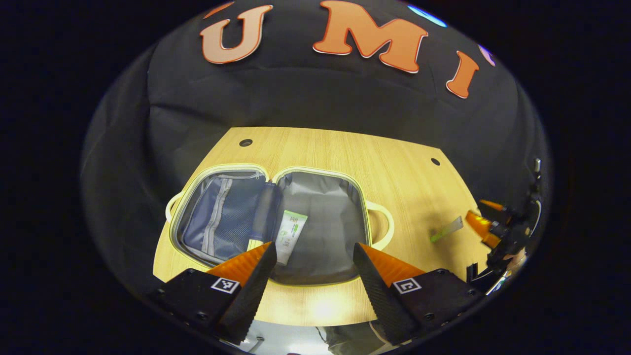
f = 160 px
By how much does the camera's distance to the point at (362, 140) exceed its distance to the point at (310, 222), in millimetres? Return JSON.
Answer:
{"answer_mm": 304}
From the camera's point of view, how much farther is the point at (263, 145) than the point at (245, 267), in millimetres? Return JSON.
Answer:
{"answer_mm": 510}
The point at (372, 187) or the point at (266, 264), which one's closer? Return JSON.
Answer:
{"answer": "point at (266, 264)"}
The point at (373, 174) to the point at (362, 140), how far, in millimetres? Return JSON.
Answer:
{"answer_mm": 238}
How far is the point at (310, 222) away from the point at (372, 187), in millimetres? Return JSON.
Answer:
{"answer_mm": 246}
